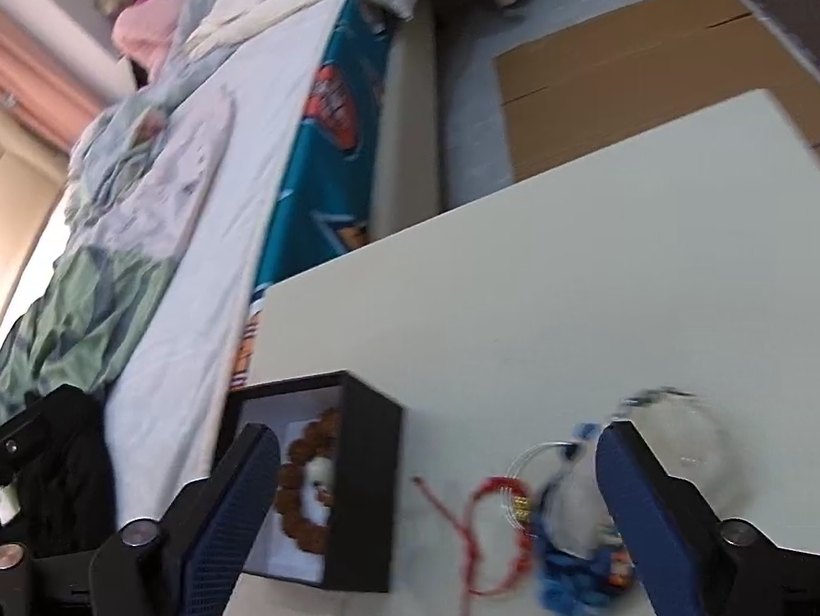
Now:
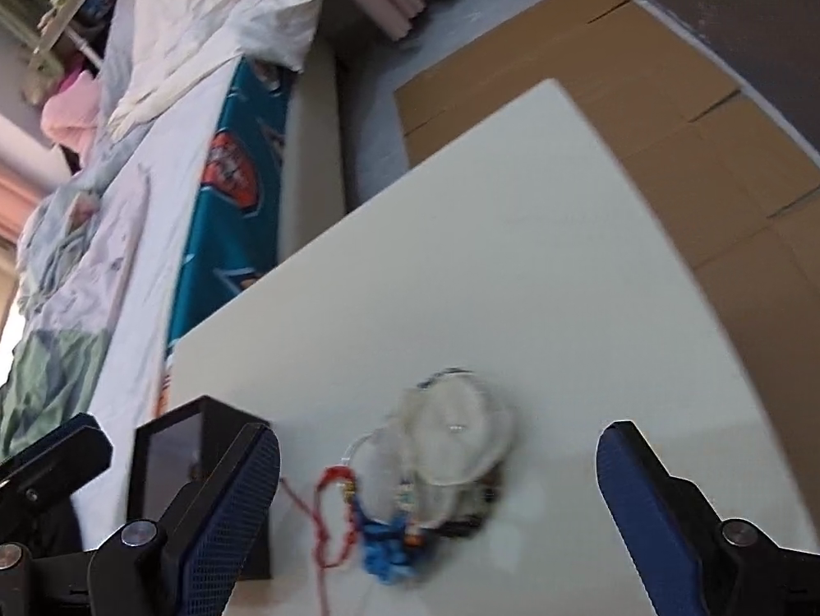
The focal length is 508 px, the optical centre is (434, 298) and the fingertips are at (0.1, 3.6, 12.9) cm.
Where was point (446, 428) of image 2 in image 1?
[676, 457]
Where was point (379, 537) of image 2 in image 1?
[567, 570]
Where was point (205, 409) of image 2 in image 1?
[344, 384]
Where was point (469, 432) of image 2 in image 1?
[703, 466]
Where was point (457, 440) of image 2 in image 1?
[689, 473]
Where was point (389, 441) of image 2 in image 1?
[588, 459]
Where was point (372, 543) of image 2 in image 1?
[556, 575]
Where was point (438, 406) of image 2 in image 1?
[662, 430]
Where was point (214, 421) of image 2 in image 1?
[349, 401]
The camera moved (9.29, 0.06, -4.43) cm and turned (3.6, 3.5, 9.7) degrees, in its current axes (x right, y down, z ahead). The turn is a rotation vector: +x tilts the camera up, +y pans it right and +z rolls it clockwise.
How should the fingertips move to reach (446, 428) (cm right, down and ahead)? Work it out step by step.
Same point in image 1: (676, 457)
Lens distortion: too large to triangulate
Depth ≈ 23.1 cm
Right of the camera = (x − centre x) × depth ÷ focal length = (446 − 434) × 23.1 ÷ 508 = 0.5 cm
Down from the camera = (y − centre y) × depth ÷ focal length = (428 − 298) × 23.1 ÷ 508 = 5.9 cm
From the fingertips = (right, down, depth) − fingertips = (0.5, 5.9, 23.1) − (0.1, 3.6, 12.9) = (0.4, 2.3, 10.2) cm
Between the fingers? no
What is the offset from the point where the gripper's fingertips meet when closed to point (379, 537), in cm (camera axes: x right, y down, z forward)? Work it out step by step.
Same point in image 1: (567, 570)
Lens distortion: too large to triangulate
Depth ≈ 23.0 cm
Right of the camera ≈ -2.7 cm
Down from the camera ≈ 11.8 cm
From the fingertips = (right, down, depth) − fingertips = (-2.7, 11.8, 23.0) − (0.1, 3.6, 12.9) = (-2.8, 8.2, 10.1) cm
Between the fingers? no
